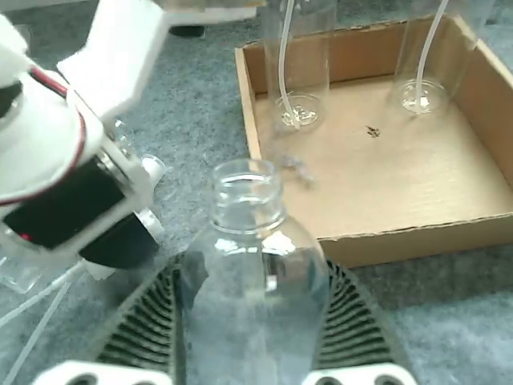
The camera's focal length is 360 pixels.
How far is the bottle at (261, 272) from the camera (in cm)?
10.8
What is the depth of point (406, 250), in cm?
17.9
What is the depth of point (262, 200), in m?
0.098
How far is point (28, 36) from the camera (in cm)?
34.2
